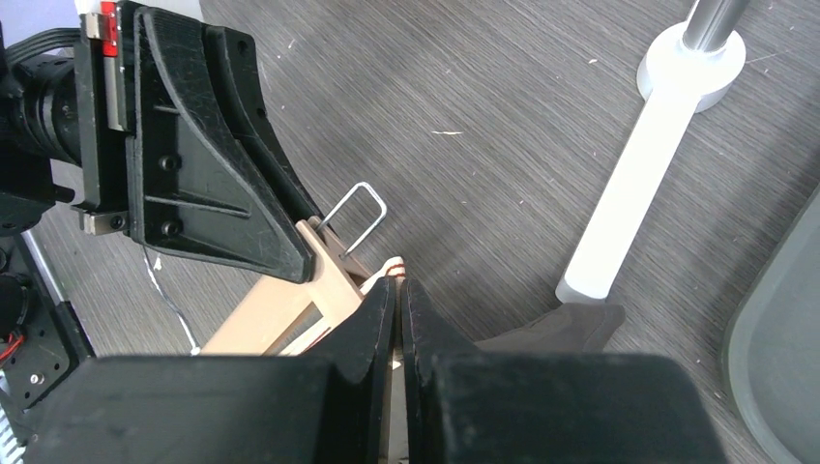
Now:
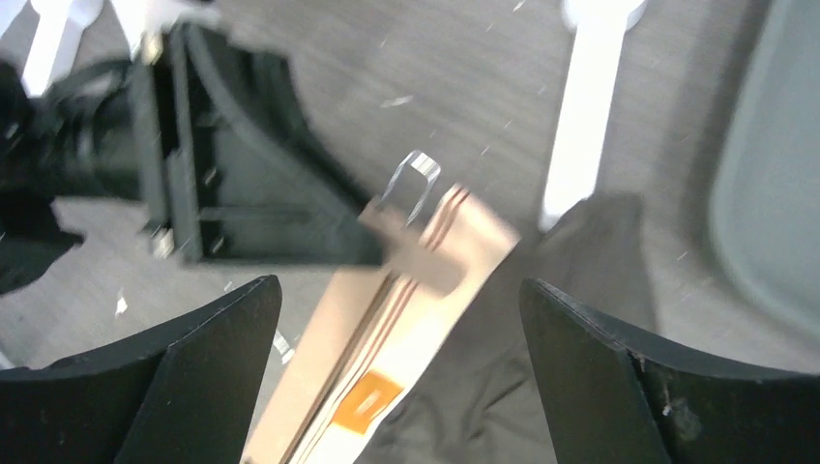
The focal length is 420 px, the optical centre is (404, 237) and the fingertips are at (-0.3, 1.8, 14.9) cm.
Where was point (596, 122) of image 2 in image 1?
[641, 198]
